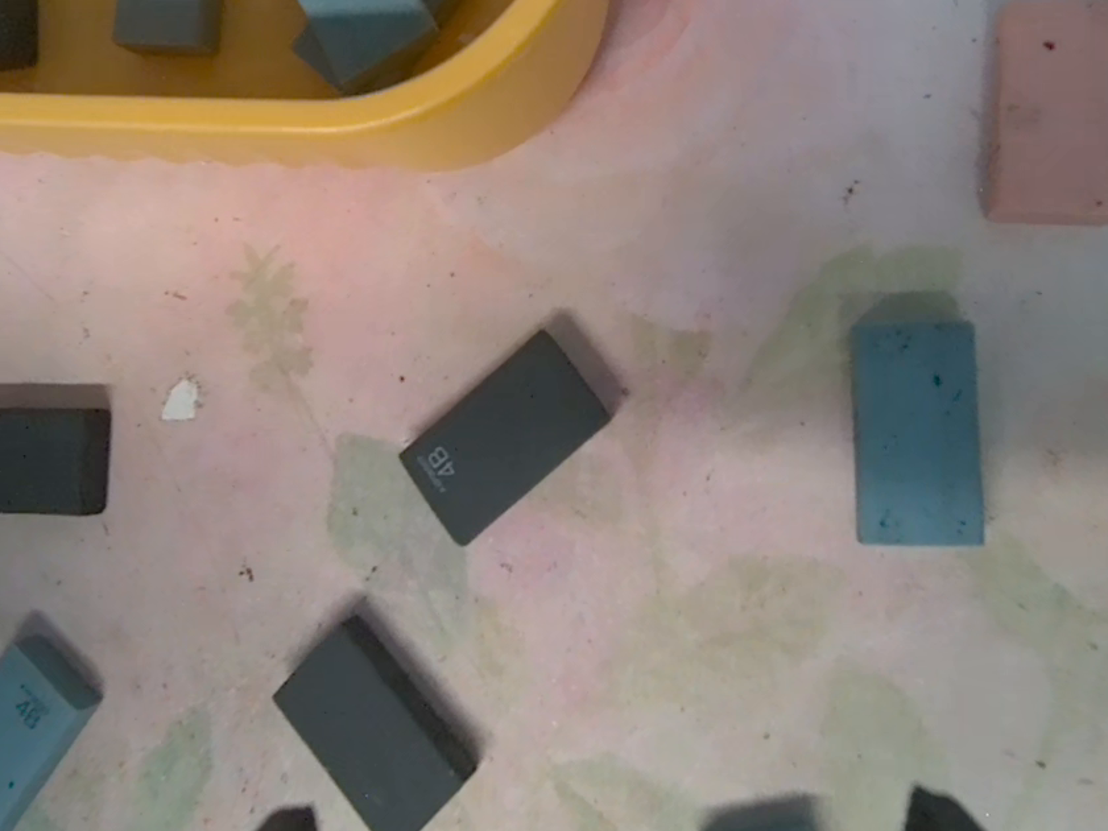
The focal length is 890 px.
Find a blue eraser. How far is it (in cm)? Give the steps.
Position in the image: (916, 399)
Endpoints: (854, 437), (979, 432)
Size in the image = sqrt((979 - 854)**2 + (437 - 432)**2) = 125 px
Real size ~ 2.5 cm
Depth = focal length * real size / size in the image = 890 * 2.5 / 125 = 17.8 cm
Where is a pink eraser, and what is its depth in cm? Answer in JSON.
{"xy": [1047, 174], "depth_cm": 18.8}
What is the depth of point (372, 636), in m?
0.212
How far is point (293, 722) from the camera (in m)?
0.207
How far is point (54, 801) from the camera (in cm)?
22.5
